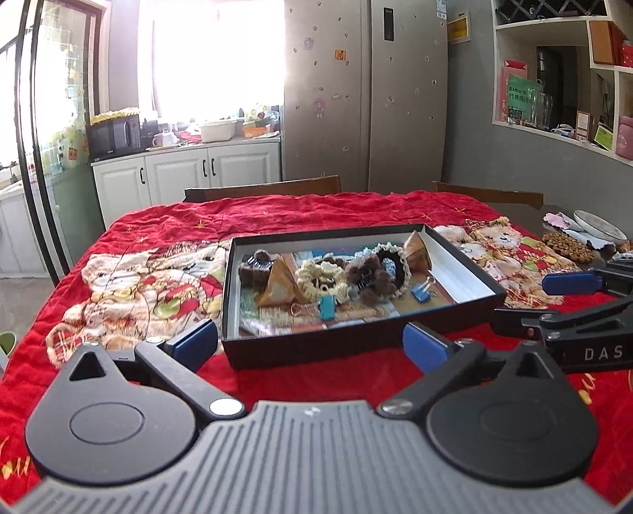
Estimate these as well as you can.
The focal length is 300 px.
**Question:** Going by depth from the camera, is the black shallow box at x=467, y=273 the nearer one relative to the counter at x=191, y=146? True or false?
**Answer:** true

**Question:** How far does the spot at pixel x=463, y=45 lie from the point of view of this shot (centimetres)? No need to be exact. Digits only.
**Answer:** 119

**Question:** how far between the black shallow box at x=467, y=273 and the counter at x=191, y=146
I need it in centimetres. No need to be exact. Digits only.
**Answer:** 177

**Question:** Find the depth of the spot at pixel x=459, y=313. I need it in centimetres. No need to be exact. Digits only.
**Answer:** 28

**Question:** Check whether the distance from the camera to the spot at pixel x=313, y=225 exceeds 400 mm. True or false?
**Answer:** true

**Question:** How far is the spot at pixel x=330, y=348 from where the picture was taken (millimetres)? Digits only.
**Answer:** 265

